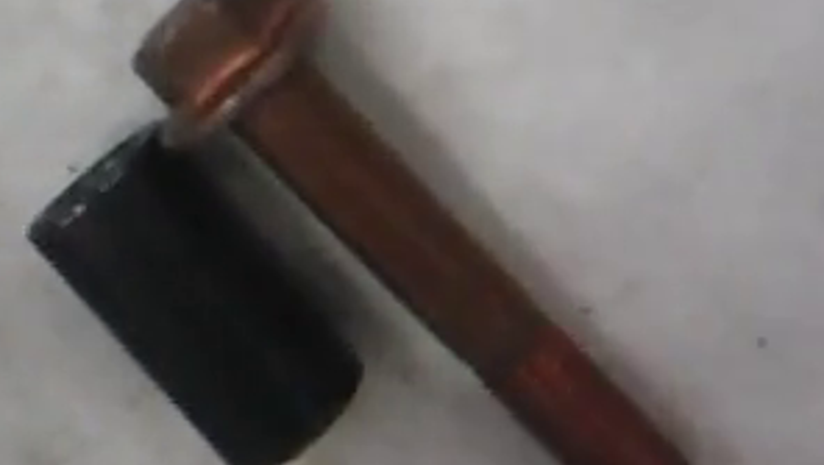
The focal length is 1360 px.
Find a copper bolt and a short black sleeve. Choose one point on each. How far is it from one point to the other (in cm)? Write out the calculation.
Copper bolt: at (396, 249), depth ≈ 13.2 cm
Short black sleeve: at (201, 304), depth ≈ 13.6 cm
Offset across the image ≈ 2.0 cm
Depth offset = 13.6 - 13.2 = 0.4 cm
Straight-line distance = √(offset across the image² + depth offset²) = √(2.0² + 0.4²) = 2.0 cm
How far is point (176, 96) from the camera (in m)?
0.129
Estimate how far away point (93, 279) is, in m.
0.137
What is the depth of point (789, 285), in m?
0.138
